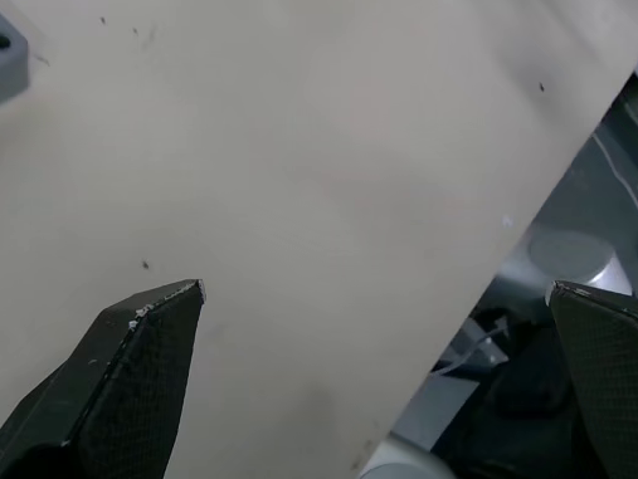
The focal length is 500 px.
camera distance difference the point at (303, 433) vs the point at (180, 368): 41 mm
